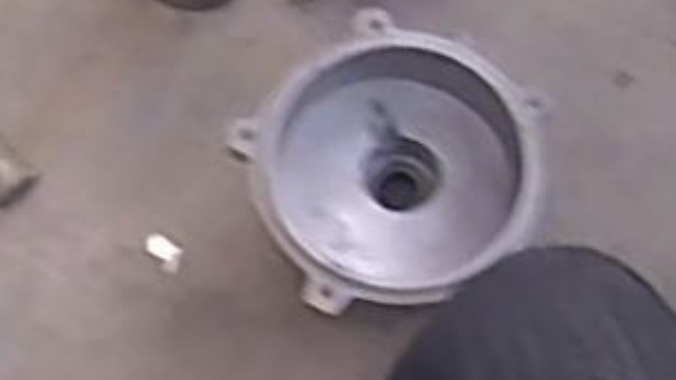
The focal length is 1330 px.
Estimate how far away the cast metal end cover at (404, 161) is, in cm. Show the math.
Endpoints: (271, 241), (515, 83)
Real size ≈ 20.3 cm
Apparent size = √((515 − 271)² + (241 − 83)²) = 291 px
Distance = focal length × real size / apparent size = 1330 × 20.3 / 291 = 92.8 cm
